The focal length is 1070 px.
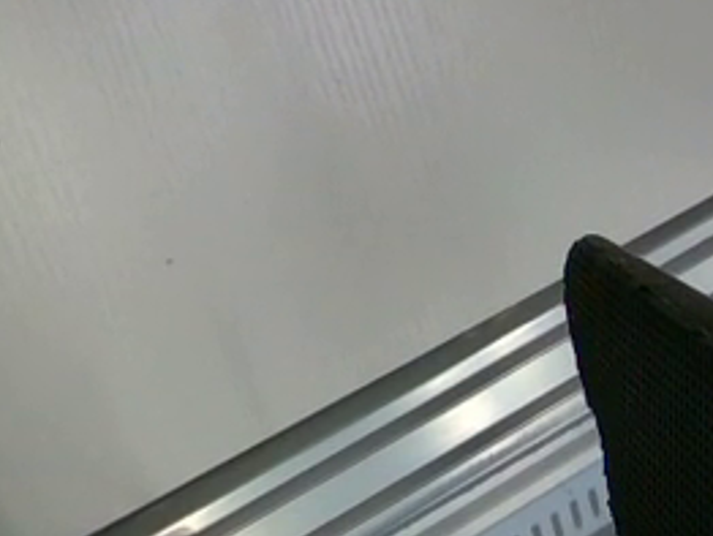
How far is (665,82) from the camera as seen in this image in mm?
471

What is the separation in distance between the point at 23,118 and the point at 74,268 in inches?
2.33

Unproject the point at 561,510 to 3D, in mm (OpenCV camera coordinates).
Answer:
(95, 113, 534)

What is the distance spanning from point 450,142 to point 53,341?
173 mm

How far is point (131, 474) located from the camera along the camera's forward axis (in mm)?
421

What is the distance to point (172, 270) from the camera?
396 mm

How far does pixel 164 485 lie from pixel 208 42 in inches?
7.00

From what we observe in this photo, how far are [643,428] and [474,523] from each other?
1.304 feet

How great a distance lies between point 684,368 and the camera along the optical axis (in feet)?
0.372

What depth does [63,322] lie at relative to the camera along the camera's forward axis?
384 mm

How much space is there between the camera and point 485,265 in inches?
18.22

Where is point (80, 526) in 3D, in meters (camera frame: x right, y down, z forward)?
(-0.108, 0.100, 0.419)

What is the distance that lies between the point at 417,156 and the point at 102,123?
0.130 meters

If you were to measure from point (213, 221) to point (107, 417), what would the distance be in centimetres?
8.5

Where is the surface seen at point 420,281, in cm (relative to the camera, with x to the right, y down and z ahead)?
(2.6, 0.5, 45.0)

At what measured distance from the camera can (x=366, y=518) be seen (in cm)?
48.2

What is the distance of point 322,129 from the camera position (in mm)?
402

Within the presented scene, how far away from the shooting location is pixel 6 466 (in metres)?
0.395
